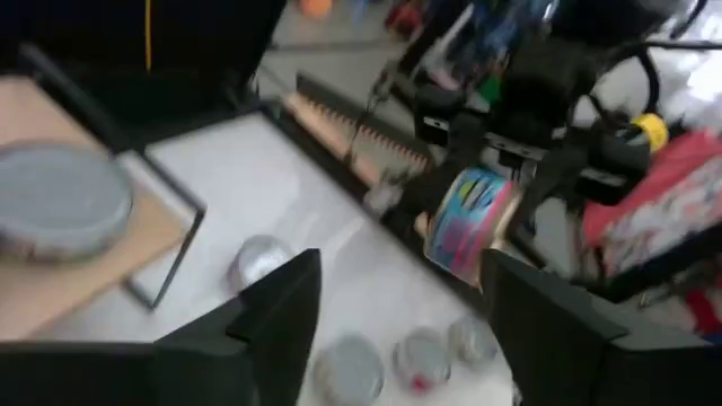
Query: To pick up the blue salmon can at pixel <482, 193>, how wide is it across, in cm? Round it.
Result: Just about 4 cm.
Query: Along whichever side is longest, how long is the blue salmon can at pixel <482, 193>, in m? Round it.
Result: I'd guess 0.07 m.
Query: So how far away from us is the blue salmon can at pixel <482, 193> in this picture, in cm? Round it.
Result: It's 23 cm away.
